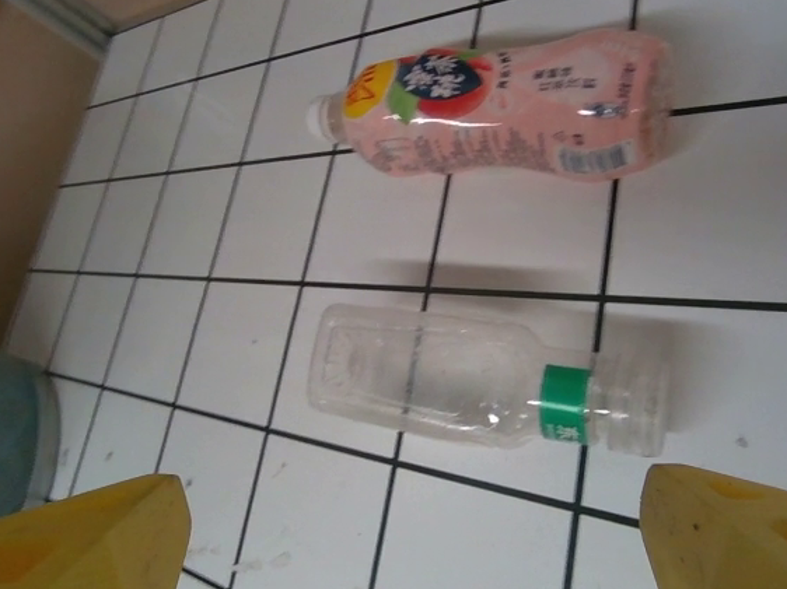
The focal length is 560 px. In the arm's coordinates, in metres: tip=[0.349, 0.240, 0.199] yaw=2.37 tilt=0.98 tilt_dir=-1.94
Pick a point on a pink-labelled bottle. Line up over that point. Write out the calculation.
Pink-labelled bottle: pixel (577, 107)
Going straight down, the gripper lands at: (627, 515)
Offset right in the picture: about 0.020 m (measured in the arm's xy plane; from this camera angle, the point appears left of the landing spot)
Offset up in the picture: about 0.167 m
Picture right, in the arm's axes = (cos(yaw), sin(yaw)) = (cos(2.37), sin(2.37)) = (-0.717, 0.697)
Picture up, in the arm's axes = (-sin(yaw), cos(yaw)) = (-0.697, -0.717)
Move = offset right * picture right + offset up * picture up = 0.020 * (-0.717, 0.697) + 0.167 * (-0.697, -0.717) = (-0.131, -0.106) m
Goal = tip + move = (0.349, 0.240) + (-0.131, -0.106) = (0.218, 0.134) m
Distance to move = sqrt((-0.131)^2 + (-0.106)^2) = 0.169 m
Lined up to begin with (within 0.02 m)? 0.169 >= 0.02, so no
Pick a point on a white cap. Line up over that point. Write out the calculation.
White cap: pixel (317, 115)
Going straight down, the gripper lands at: (627, 515)
Offset right in the picture: about -0.133 m
Offset up in the picture: about 0.236 m
Picture right, in the arm's axes = (cos(yaw), sin(yaw)) = (cos(2.37), sin(2.37)) = (-0.717, 0.697)
Picture up, in the arm's axes = (-sin(yaw), cos(yaw)) = (-0.697, -0.717)
Move = offset right * picture right + offset up * picture up = -0.133 * (-0.717, 0.697) + 0.236 * (-0.697, -0.717) = (-0.069, -0.262) m
Goal = tip + move = (0.349, 0.240) + (-0.069, -0.262) = (0.280, -0.022) m
Distance to move = sqrt((-0.069)^2 + (-0.262)^2) = 0.271 m
Lined up to begin with (within 0.02 m)? 0.271 >= 0.02, so no
